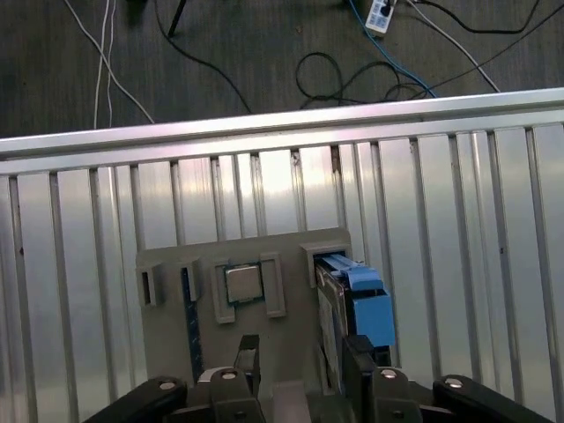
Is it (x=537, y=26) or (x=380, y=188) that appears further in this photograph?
(x=537, y=26)

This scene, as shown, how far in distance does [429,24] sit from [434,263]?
119.0 centimetres

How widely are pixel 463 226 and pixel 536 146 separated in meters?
0.110

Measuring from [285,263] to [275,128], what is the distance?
0.134 m

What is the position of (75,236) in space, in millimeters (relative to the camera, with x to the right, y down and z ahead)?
(-202, 21, 342)

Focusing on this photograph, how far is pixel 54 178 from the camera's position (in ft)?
1.138

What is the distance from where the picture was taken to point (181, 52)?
1194 millimetres

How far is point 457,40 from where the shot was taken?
1.222 metres

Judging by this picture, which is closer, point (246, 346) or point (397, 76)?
point (246, 346)

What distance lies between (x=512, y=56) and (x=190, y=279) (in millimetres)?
1430

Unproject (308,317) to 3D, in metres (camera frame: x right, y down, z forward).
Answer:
(0.028, 0.098, 0.334)

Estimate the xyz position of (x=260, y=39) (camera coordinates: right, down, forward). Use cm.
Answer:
(-6.7, -60.8, 119.9)

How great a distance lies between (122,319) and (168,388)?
0.269 meters

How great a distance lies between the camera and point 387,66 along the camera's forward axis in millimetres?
1209

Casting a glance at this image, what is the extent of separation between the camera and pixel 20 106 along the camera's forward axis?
1.188 meters

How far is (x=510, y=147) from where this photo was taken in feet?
1.155

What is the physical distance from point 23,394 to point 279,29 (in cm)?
121.4

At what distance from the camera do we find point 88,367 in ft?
1.113

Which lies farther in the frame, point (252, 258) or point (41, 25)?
point (41, 25)

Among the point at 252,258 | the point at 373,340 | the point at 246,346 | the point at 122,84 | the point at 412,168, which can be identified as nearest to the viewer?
the point at 246,346

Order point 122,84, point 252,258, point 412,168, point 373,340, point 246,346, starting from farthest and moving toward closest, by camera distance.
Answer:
point 122,84 > point 412,168 > point 252,258 > point 373,340 > point 246,346

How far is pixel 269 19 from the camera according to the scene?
1200 millimetres

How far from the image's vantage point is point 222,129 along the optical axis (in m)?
0.345
